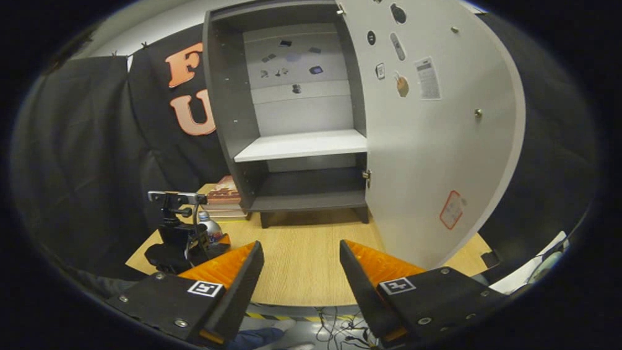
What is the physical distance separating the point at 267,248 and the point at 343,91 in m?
0.800

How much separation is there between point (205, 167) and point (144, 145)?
0.461 m

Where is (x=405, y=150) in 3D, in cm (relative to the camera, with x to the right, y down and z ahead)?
(15.7, -4.4, 29.9)

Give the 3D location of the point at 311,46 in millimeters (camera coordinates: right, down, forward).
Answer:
(11, -636, 694)

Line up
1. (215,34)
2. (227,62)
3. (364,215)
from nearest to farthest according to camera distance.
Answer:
(215,34) < (227,62) < (364,215)

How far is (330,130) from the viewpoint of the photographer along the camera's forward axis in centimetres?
88.2

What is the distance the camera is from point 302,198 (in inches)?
28.74

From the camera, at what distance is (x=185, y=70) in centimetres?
82.1

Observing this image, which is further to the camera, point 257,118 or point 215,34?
point 257,118

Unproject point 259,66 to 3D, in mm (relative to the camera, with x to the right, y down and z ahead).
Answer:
(-225, -549, 733)

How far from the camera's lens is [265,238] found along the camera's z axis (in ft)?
2.186

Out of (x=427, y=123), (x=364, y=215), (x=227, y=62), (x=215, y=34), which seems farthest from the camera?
(x=364, y=215)

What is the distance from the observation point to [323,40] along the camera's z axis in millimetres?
676

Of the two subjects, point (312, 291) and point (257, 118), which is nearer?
point (312, 291)

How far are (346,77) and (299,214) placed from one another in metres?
0.709

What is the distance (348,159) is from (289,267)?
2.117 feet

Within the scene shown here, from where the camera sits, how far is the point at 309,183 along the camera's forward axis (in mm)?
841

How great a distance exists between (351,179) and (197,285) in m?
0.805

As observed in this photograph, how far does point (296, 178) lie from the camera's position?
900 millimetres

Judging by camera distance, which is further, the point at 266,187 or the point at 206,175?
the point at 206,175

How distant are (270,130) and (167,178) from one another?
0.820 metres

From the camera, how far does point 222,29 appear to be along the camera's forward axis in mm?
429

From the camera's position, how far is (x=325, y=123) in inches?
35.02
